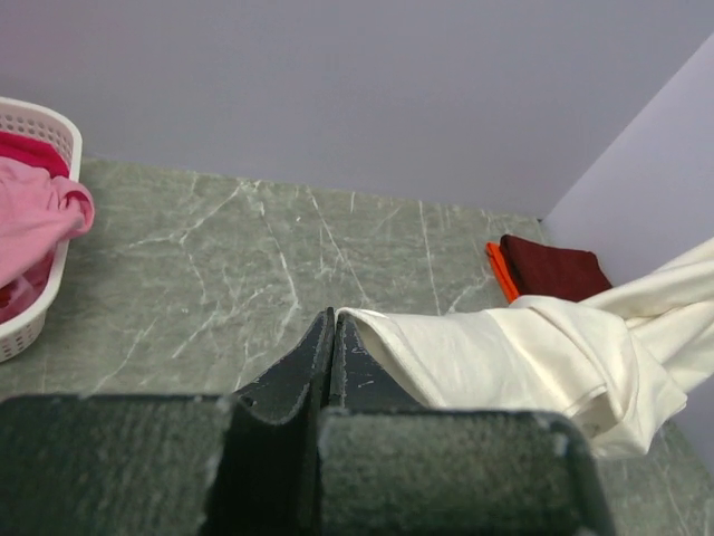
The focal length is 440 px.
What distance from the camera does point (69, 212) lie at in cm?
44.0

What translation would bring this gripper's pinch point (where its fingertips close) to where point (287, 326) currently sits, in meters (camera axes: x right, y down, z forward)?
(-0.085, 0.056, 0.432)

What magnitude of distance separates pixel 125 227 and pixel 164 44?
24.5 centimetres

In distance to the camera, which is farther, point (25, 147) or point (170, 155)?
point (170, 155)

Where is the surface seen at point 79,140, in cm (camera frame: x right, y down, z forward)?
(-34.4, -16.3, 53.9)

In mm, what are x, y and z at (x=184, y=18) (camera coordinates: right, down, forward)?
(-215, -317, 543)

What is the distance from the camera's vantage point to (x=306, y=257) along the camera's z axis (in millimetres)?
674

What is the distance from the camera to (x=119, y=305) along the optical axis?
0.513 metres

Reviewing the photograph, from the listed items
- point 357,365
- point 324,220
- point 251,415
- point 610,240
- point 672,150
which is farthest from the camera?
point 610,240

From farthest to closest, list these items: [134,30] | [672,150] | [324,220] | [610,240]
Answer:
[610,240] → [672,150] → [324,220] → [134,30]

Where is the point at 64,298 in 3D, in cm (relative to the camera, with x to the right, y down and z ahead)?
(-33.3, 3.2, 49.4)

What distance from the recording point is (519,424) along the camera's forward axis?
0.033 metres

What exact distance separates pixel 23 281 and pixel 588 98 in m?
0.899

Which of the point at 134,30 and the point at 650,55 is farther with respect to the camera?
the point at 650,55

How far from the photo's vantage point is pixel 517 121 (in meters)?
0.799

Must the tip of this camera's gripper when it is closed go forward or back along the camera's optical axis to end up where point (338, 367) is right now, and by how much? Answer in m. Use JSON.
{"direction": "back", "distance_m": 0.052}

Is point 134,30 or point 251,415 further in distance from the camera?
point 134,30

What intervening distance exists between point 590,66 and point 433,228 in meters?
0.385

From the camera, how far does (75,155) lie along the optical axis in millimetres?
521

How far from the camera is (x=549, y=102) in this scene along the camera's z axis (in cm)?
78.3

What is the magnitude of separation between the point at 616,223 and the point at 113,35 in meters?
0.925

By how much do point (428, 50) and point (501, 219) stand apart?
0.432 metres

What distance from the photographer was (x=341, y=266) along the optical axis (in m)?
0.689

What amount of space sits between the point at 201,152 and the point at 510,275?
574mm

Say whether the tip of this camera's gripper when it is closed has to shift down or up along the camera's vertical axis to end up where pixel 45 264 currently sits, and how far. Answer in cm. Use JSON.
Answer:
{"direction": "up", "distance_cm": 2.4}

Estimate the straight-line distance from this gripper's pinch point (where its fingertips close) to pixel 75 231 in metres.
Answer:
0.404

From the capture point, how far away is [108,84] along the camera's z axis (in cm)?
58.0
